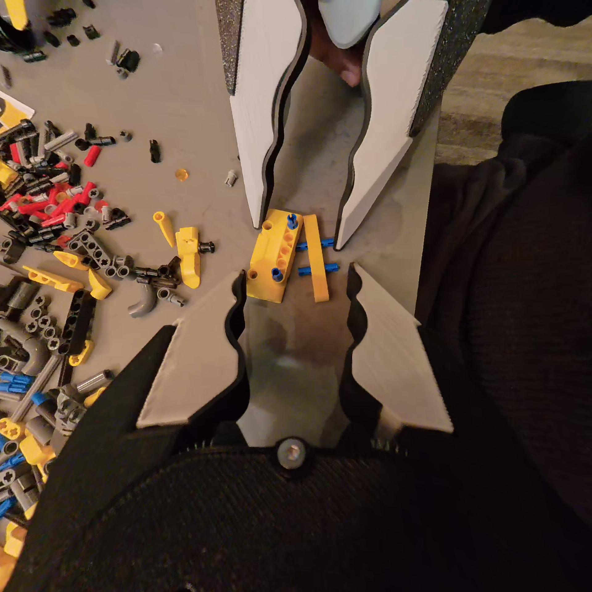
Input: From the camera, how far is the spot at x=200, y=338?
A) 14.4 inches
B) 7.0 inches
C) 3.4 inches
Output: C)
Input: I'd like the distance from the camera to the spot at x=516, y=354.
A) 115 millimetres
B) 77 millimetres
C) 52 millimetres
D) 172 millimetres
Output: D)
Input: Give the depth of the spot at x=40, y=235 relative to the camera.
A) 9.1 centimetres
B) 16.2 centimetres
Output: B)
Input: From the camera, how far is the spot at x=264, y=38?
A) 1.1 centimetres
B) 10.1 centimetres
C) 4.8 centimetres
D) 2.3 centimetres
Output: B)
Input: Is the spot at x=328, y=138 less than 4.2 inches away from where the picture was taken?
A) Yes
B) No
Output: B)
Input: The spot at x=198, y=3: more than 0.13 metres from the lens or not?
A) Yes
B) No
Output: A)
